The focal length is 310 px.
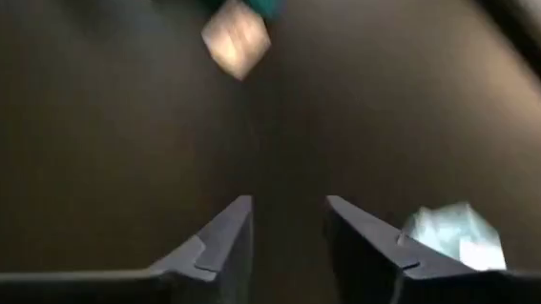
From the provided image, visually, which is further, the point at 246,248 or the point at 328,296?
the point at 328,296

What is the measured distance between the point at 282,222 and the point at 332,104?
116mm

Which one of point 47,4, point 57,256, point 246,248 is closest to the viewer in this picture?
point 246,248

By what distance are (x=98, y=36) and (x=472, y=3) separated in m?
0.380

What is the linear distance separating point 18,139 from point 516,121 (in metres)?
0.448

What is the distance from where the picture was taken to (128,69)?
0.265 m

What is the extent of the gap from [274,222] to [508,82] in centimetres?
27.9

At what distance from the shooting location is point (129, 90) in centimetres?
26.0

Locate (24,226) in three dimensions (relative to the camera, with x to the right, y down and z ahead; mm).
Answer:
(-184, 56, 223)

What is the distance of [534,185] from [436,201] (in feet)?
0.340

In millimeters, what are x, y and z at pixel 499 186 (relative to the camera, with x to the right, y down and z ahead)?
(211, 32, 289)

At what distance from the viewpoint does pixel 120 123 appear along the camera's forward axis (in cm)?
25.2

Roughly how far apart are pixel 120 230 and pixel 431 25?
352 mm

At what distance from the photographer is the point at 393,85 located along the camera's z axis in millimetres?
299

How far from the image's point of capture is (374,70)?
300mm

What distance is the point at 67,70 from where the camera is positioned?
0.841ft

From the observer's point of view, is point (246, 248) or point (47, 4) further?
point (47, 4)

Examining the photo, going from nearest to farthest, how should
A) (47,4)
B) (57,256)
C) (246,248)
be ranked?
(246,248) < (57,256) < (47,4)

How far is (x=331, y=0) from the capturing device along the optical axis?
312 millimetres

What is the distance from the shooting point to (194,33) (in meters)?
0.282

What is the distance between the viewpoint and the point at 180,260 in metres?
0.061

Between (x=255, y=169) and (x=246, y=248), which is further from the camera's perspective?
(x=255, y=169)

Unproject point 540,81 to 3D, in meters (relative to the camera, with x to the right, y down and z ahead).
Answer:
(0.278, -0.073, 0.325)
